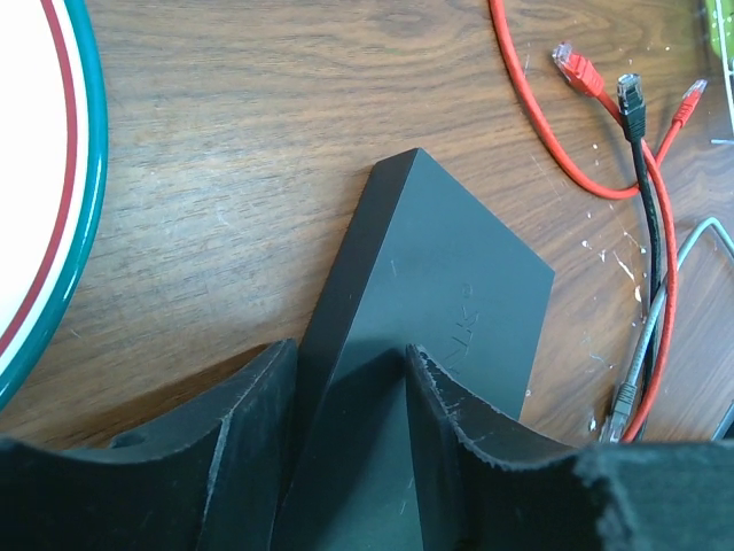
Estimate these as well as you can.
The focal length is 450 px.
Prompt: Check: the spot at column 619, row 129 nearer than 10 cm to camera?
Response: No

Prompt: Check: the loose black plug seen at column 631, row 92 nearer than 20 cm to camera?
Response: No

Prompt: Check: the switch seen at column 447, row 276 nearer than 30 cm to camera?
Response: Yes

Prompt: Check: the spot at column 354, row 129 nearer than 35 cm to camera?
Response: Yes

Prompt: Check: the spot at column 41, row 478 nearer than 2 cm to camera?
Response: No

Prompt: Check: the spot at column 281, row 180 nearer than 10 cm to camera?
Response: No

